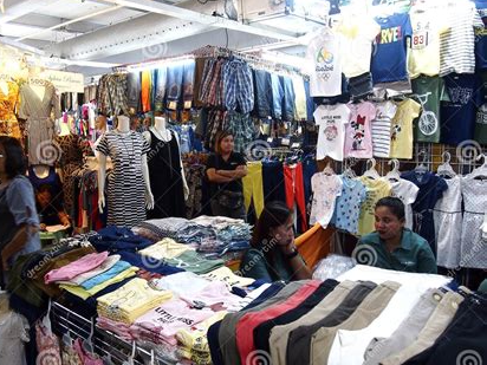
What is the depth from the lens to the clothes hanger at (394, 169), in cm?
417.4
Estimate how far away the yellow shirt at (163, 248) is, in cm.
270.1
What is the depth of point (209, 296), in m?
2.00
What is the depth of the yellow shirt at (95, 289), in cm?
222.5
